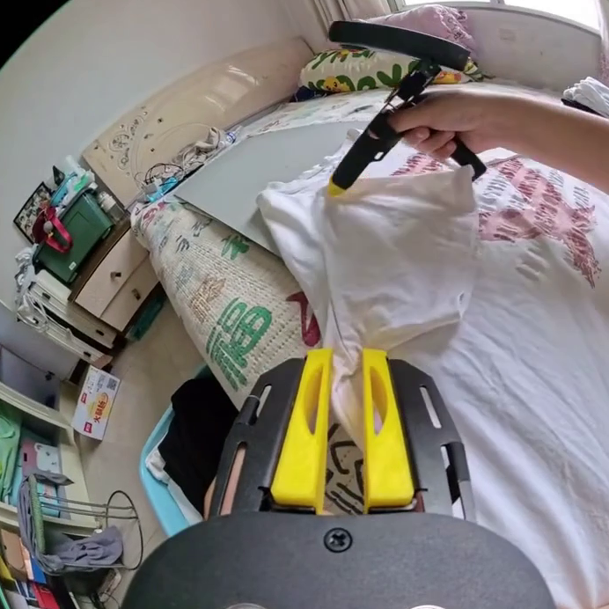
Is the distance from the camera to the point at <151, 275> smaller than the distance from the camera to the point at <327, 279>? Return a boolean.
false

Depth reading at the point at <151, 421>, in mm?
1492 millimeters

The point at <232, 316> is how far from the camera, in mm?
486 millimeters

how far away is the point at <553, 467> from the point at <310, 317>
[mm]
385 millimeters

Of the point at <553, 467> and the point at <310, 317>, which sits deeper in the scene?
the point at <310, 317>

